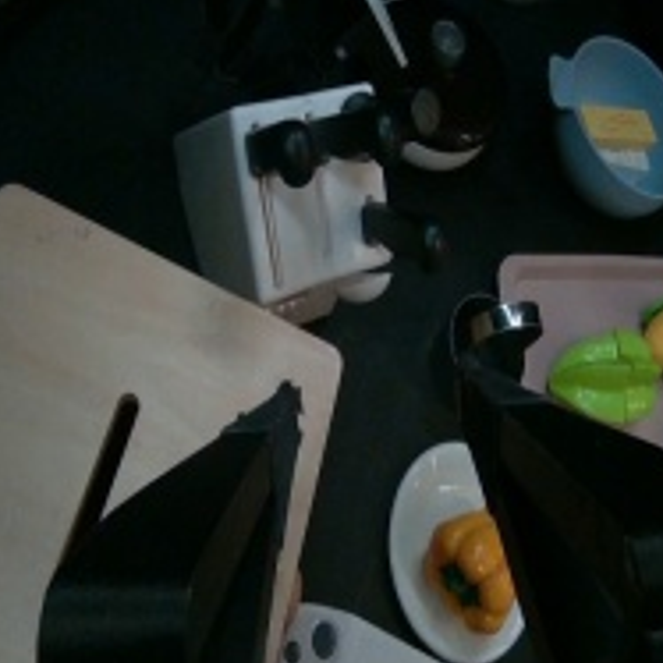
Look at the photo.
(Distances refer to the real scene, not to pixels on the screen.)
point-to-point distance pixel x=615, y=395–pixel x=97, y=12 ... 0.379 meters
point-to-point distance pixel x=51, y=391–pixel x=143, y=179 ... 0.158 meters
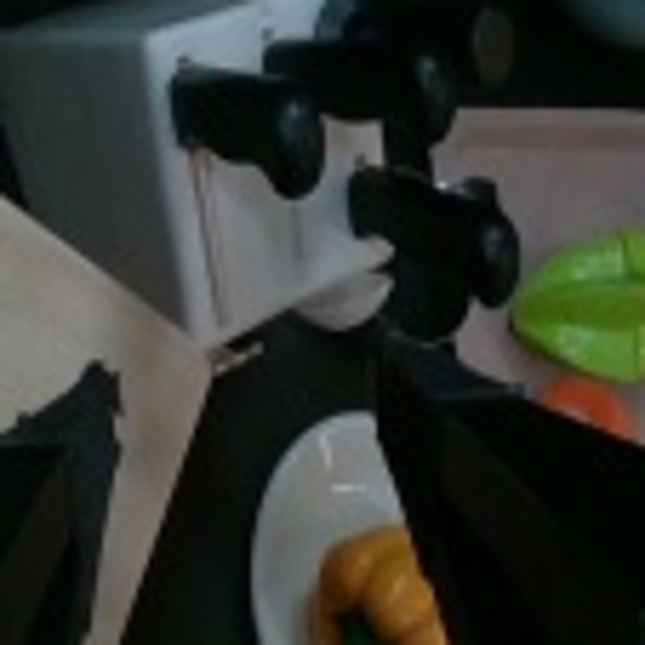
point-to-point distance pixel x=613, y=254–pixel x=385, y=642 ... 0.156 meters
point-to-point distance pixel x=202, y=636–pixel x=602, y=276 ... 0.187 meters
